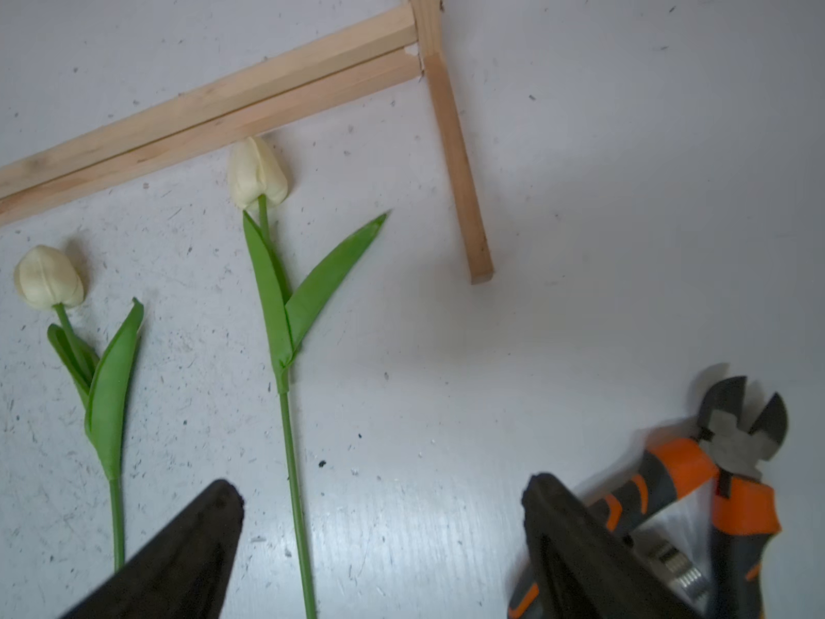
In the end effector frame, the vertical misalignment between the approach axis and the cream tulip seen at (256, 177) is 56 mm up.
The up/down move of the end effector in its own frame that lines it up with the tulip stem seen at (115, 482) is 125 mm down.
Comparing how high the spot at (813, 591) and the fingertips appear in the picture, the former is lower.
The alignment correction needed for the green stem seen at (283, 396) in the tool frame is 59 mm left and 57 mm down.
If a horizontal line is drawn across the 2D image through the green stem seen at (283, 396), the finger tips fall below it.
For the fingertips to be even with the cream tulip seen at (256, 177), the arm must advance 168 mm.
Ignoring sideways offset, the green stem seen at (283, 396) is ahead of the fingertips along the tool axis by 106 mm.
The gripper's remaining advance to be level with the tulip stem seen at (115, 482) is 100 mm.
